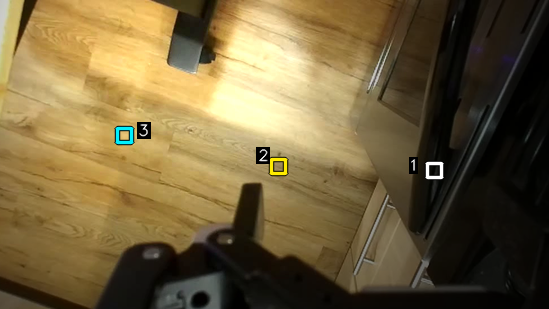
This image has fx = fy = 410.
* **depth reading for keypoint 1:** 30.7 centimetres
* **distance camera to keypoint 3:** 120.7 centimetres
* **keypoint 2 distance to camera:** 117.5 centimetres
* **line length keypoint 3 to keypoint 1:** 105.5 centimetres
